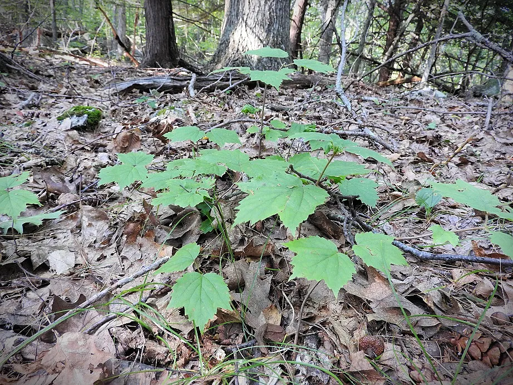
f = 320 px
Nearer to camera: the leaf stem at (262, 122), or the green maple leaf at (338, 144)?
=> The green maple leaf.
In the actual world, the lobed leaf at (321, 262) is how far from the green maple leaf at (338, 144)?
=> 124 mm.
